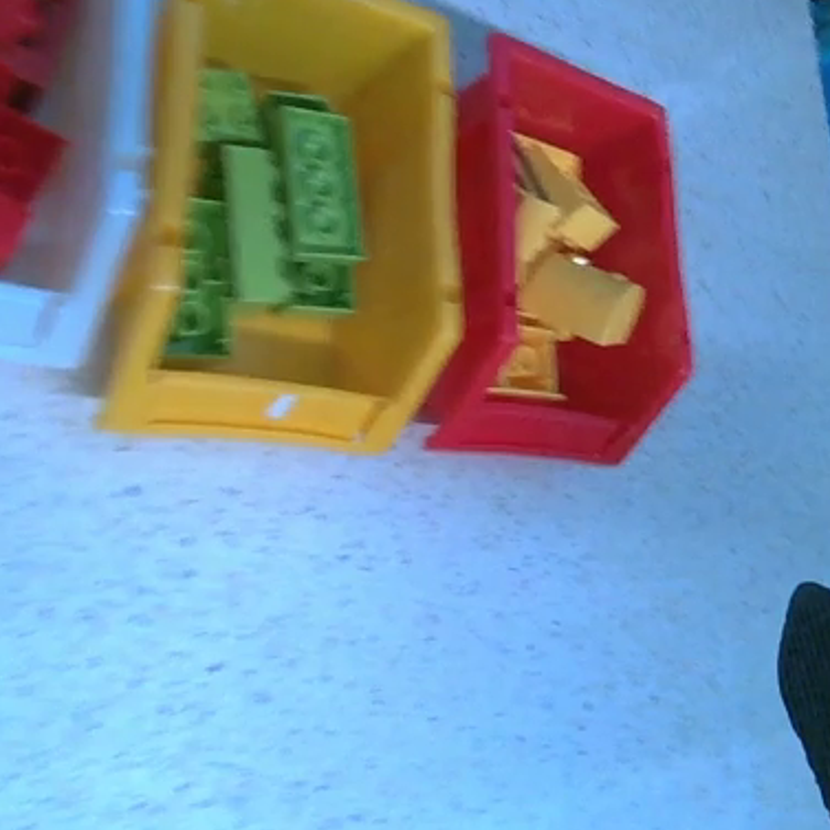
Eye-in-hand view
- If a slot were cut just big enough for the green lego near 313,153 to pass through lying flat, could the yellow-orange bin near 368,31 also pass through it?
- No
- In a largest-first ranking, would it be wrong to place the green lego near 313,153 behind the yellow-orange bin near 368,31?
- No
